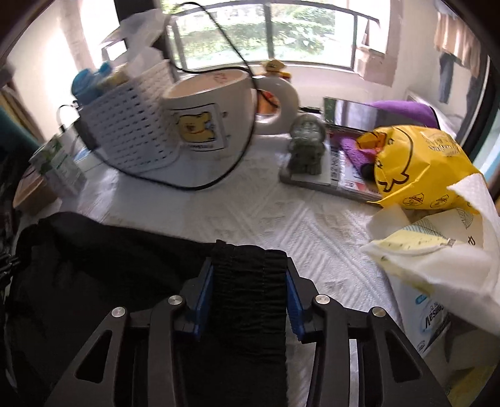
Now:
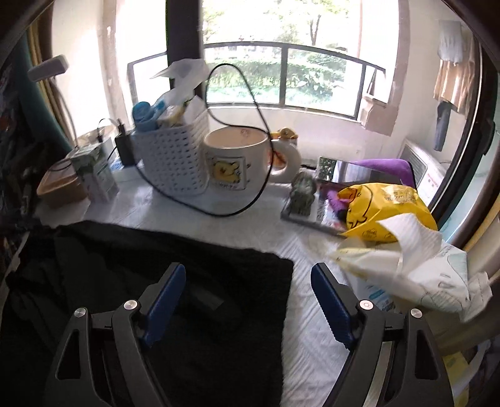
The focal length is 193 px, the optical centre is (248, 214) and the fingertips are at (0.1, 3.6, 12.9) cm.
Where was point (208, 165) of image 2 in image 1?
[174, 125]
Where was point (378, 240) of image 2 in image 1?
[421, 209]
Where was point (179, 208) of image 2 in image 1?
[147, 186]
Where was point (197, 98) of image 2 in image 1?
[151, 49]
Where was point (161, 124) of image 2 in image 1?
[103, 88]
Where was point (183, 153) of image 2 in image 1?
[137, 116]
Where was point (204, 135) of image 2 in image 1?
[164, 90]
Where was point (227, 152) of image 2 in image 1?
[190, 100]
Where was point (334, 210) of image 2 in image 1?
[355, 165]
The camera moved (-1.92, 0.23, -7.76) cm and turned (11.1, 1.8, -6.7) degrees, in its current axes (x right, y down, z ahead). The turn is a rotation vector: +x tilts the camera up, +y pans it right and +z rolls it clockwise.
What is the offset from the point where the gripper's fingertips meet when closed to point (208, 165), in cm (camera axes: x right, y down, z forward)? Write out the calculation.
Match in image 1: (174, 125)
Lens distortion: too large to triangulate
Estimated depth ≈ 27.0 cm
Right of the camera ≈ -5.8 cm
Down from the camera ≈ -7.1 cm
Offset = (right, down, depth) − fingertips = (-5.8, -7.1, 27.0) − (0.1, 3.6, 12.9) = (-5.9, -10.7, 14.1) cm
Is that point where the fingertips would close? no
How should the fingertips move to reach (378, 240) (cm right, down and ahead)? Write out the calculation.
Match in image 1: (421, 209)
Lens distortion: too large to triangulate
Estimated depth ≈ 18.4 cm
Right of the camera ≈ 15.0 cm
Down from the camera ≈ 3.0 cm
Offset = (right, down, depth) − fingertips = (15.0, 3.0, 18.4) − (0.1, 3.6, 12.9) = (14.9, -0.6, 5.5) cm
Is that point where the fingertips would close? no
